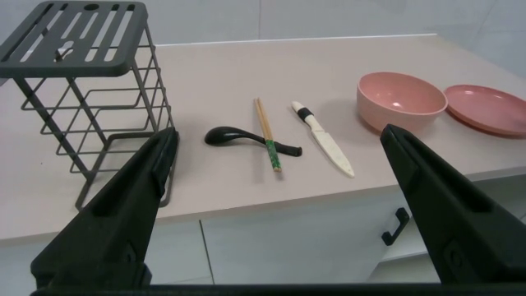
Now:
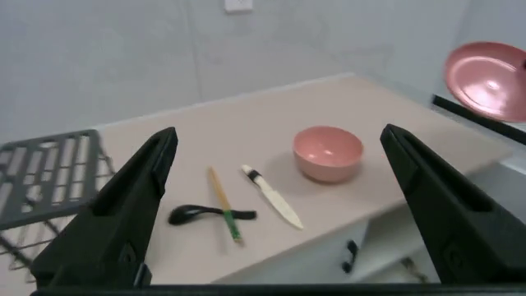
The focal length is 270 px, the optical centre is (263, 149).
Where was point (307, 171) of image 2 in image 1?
[368, 119]
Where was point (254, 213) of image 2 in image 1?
[299, 150]
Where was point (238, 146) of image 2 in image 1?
[291, 84]
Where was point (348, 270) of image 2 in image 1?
[389, 242]
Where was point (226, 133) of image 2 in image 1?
[279, 70]
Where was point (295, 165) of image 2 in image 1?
[354, 111]
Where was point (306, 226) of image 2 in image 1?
[357, 175]
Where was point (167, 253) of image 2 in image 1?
[198, 170]
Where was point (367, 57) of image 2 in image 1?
[459, 14]
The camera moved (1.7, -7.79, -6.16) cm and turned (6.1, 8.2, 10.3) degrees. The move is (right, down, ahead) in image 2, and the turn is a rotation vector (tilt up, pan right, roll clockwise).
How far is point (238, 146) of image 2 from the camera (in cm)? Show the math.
Same point in image 1: (291, 84)
Lens distortion: small
Corrected for the turn = (291, 84) rotated by (-6.1, -8.2, -10.3) degrees = (243, 113)
Parallax in y = 113 - 146 = -33 px
Pixels from centre = 113 - 149 = -36 px
Depth = (focal length × move down - pixels from centre × move ahead) / parallax = (270 × (-7.79) - (-36) × (-6.16)) / (-33) = (-2103.3 - 221.76) / (-33) = -2325.06 / (-33) = 70.5 cm
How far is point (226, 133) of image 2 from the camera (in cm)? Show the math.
Same point in image 1: (279, 70)
Lens distortion: small
Corrected for the turn = (279, 70) rotated by (-6.1, -8.2, -10.3) degrees = (229, 102)
Parallax in y = 102 - 133 = -31 px
Pixels from centre = 102 - 149 = -47 px
Depth = (focal length × move down - pixels from centre × move ahead) / parallax = (270 × (-7.79) - (-47) × (-6.16)) / (-31) = (-2103.3 - 289.52) / (-31) = -2392.82 / (-31) = 77.2 cm
